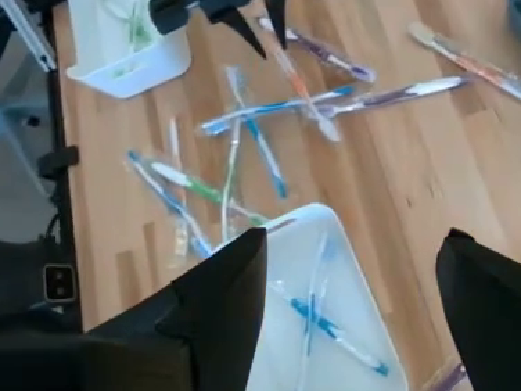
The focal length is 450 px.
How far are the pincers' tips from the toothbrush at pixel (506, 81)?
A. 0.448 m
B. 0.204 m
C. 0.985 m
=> A
